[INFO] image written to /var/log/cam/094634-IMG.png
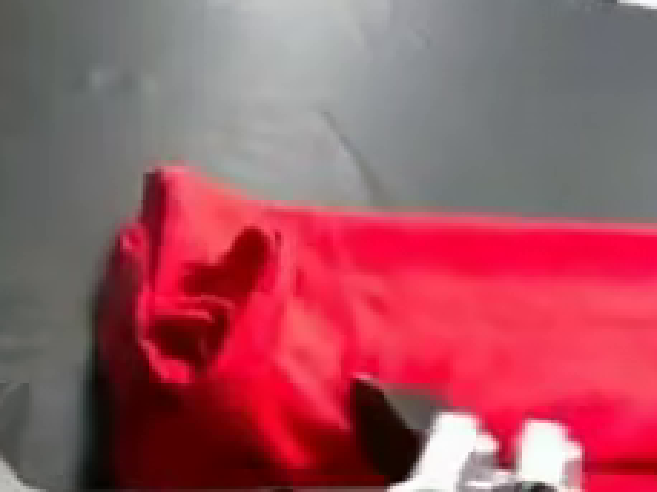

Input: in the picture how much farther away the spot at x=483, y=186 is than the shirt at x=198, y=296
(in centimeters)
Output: ~13.7 centimeters
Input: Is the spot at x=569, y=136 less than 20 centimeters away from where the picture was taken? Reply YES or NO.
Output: NO
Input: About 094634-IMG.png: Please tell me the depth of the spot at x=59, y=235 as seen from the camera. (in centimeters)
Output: ~27.9 centimeters
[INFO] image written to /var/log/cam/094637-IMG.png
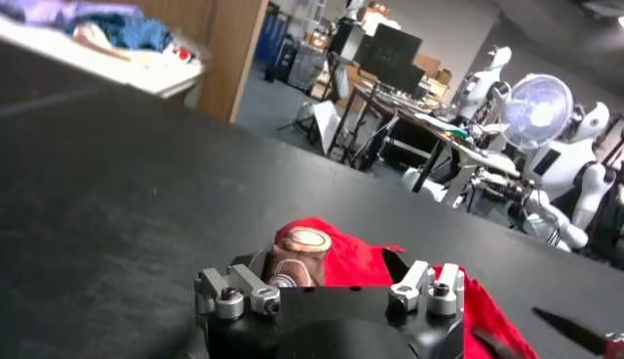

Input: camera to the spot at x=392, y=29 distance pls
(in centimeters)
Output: ~208.1 centimeters
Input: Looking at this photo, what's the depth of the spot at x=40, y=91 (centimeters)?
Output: ~41.5 centimeters
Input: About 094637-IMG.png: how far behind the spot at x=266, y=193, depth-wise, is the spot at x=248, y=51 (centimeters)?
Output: ~51.4 centimeters
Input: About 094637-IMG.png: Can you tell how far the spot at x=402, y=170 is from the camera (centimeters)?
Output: ~397.9 centimeters
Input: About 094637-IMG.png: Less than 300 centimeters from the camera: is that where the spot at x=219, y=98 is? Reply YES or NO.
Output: YES
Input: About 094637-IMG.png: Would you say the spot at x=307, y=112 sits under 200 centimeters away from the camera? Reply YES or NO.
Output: NO
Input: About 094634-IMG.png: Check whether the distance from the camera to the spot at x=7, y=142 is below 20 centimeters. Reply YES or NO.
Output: NO
